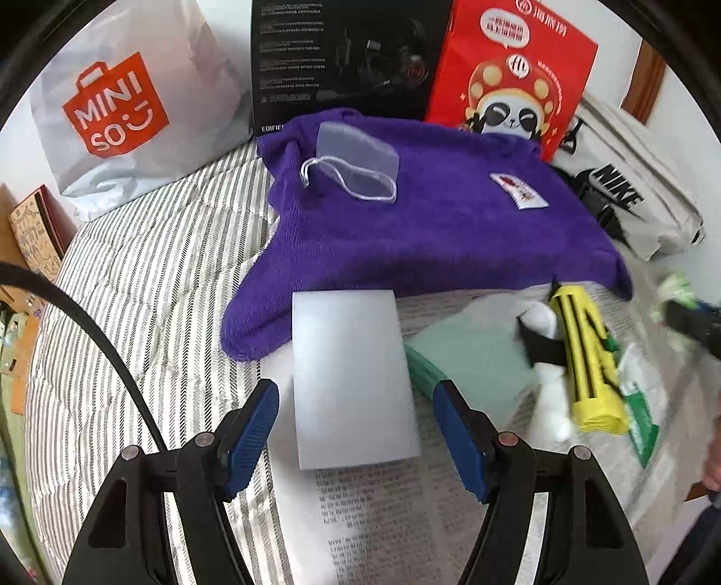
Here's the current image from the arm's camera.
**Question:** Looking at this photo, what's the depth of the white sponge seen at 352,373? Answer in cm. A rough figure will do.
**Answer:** 12 cm

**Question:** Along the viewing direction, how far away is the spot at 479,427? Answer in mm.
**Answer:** 79 mm

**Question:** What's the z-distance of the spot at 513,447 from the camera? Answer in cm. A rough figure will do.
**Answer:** 7 cm

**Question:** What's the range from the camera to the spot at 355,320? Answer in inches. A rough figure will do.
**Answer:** 5 in

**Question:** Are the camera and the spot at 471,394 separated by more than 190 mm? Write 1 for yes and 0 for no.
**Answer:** 0

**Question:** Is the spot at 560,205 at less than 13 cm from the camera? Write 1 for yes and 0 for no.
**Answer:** 0

